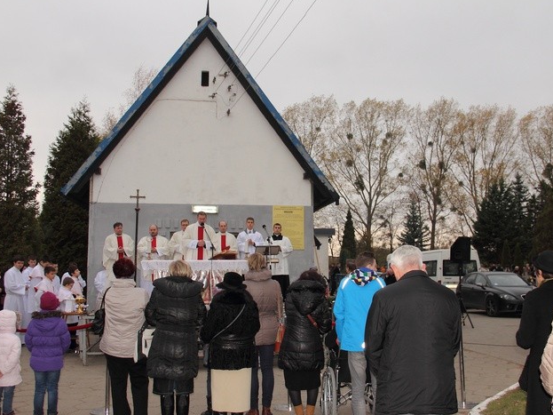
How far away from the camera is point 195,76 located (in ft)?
60.5

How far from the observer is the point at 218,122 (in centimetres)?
1819

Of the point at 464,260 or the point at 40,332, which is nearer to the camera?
the point at 40,332

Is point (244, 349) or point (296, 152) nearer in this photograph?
point (244, 349)

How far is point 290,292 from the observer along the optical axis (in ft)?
26.0

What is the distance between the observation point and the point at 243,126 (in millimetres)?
18245

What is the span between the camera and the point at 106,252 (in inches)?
605

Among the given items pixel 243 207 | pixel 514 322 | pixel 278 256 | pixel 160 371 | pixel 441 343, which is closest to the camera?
pixel 441 343

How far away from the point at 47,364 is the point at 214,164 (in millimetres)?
10760

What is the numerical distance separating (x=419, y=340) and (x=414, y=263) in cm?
63

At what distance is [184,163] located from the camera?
17.9 m

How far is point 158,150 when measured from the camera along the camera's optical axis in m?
17.8

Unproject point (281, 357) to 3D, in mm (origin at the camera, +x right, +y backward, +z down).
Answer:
(63, -7812, 1787)

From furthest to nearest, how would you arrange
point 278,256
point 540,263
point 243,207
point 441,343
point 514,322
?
1. point 514,322
2. point 243,207
3. point 278,256
4. point 540,263
5. point 441,343

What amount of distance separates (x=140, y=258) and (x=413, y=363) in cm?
1152

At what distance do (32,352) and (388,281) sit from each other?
940 centimetres

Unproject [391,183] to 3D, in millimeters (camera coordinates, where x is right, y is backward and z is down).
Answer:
(9422, -53992, -1972)

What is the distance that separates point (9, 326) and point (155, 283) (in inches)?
82.8

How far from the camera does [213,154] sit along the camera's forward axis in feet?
59.3

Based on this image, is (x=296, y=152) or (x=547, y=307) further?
(x=296, y=152)

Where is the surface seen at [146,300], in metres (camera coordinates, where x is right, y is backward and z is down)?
(-1.53, -7.75, 1.10)

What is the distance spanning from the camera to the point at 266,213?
18020 mm

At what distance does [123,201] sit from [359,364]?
448 inches
